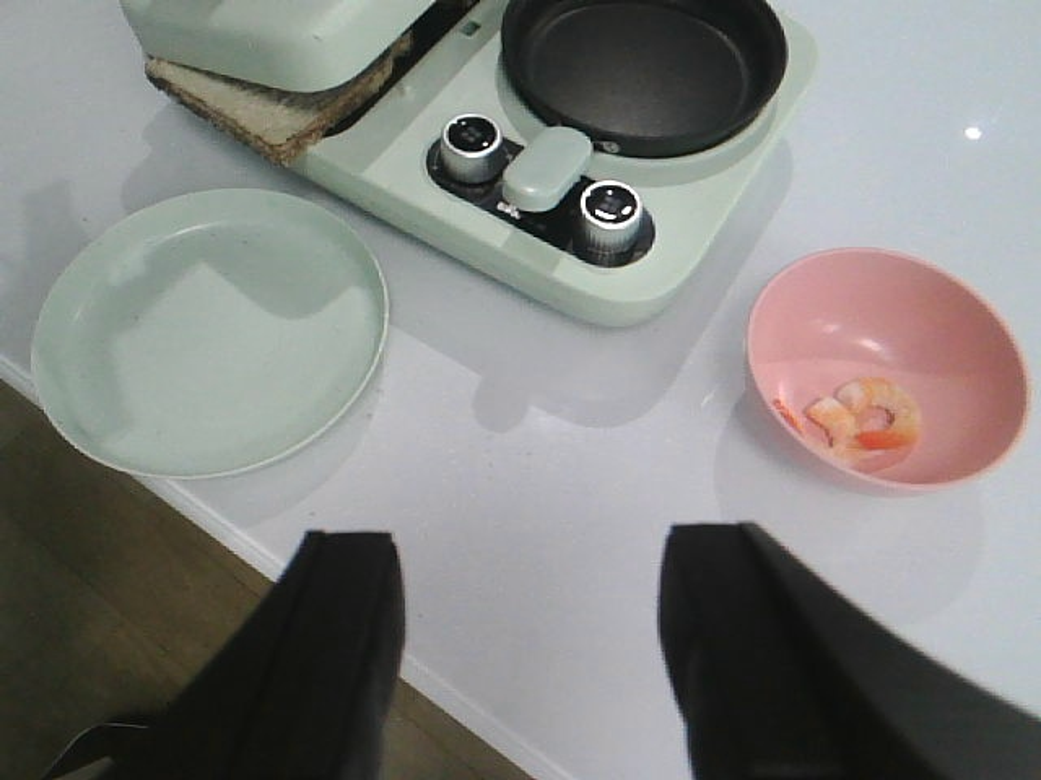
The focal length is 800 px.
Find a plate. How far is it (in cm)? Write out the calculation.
Position in the image: (212, 333)
Opposite edges: (34, 334), (384, 334)
Span in pixels = 384 − 34 = 350 px
Actual span ≈ 18.1 cm
Distance = focal length × actual span / span in pixels = 800 × 18.1 / 350 = 41.4 cm
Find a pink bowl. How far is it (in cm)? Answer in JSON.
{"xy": [843, 316], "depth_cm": 43.5}
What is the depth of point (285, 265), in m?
0.467
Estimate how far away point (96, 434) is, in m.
0.412
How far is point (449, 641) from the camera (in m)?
0.374
